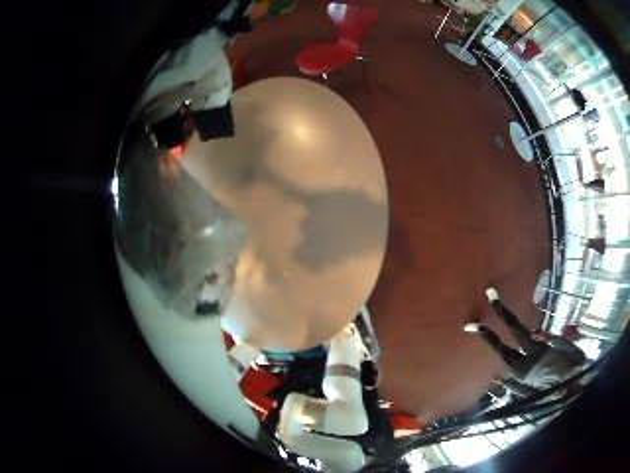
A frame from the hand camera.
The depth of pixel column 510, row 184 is 131 centimetres.
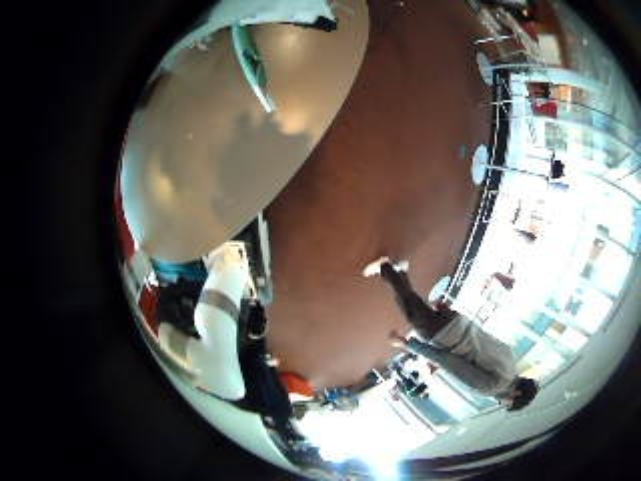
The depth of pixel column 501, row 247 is 217 centimetres.
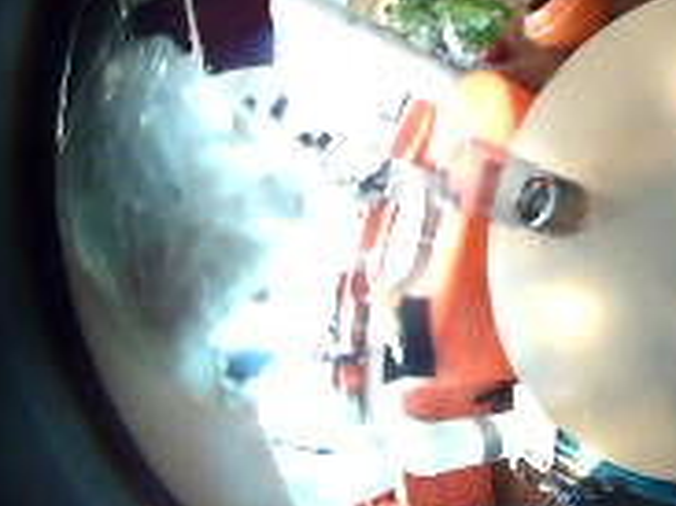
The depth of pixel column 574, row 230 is 37 centimetres.
